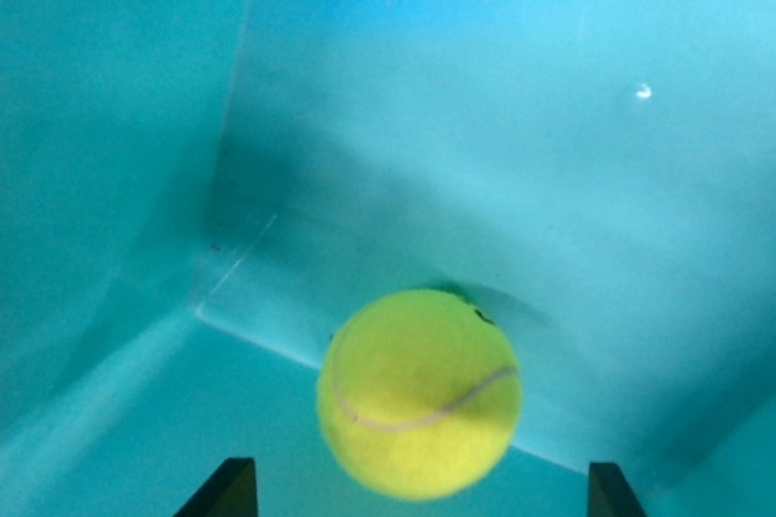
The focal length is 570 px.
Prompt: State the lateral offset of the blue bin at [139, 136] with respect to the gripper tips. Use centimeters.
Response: For the blue bin: 7.1 cm left.

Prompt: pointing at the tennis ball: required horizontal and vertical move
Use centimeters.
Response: Move 0.3 cm left and 2.2 cm up to align with the tennis ball.

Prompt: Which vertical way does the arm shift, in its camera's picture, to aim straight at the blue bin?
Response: Camera frame says up.

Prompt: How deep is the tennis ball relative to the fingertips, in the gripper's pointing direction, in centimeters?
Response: 0.8 cm or so.

